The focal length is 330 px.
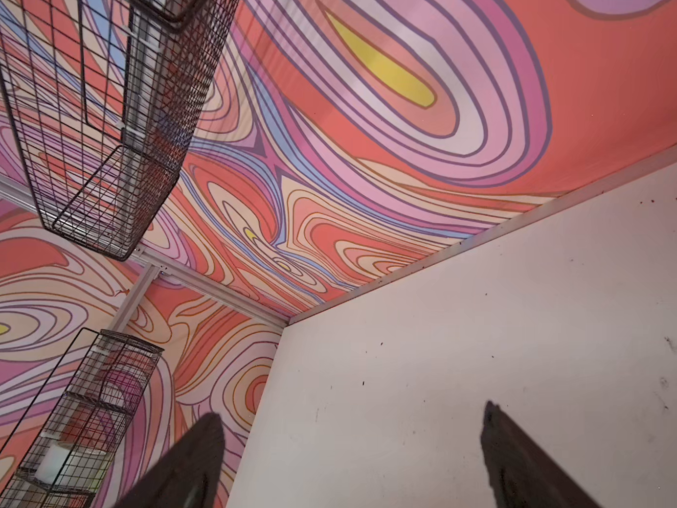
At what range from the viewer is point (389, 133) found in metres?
0.399

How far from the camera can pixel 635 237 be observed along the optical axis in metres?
0.284

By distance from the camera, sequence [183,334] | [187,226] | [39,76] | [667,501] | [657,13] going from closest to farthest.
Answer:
1. [667,501]
2. [657,13]
3. [39,76]
4. [187,226]
5. [183,334]

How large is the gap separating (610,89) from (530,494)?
0.355 m

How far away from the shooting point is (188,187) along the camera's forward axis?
0.614 m

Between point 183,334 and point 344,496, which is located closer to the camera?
point 344,496

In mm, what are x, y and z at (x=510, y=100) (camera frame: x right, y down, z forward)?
(174, -146, 323)

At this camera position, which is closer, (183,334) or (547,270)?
(547,270)

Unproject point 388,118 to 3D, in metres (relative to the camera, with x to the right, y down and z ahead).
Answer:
(0.059, -0.151, 0.384)

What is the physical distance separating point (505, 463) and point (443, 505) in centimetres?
31.3

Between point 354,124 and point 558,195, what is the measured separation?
261mm

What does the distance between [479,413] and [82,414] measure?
2.529ft

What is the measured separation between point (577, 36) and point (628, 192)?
0.145 metres

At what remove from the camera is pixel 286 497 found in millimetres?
560

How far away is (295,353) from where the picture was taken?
0.796 meters

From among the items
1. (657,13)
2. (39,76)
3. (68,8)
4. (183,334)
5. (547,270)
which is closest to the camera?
(657,13)

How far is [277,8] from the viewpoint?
0.323 m

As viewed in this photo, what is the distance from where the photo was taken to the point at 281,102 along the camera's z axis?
0.410 metres

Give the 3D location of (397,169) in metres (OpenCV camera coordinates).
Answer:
(0.079, -0.107, 0.439)

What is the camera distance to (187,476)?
0.250 ft

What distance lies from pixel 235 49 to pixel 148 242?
0.606m

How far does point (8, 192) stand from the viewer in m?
0.739

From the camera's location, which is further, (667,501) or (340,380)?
(340,380)
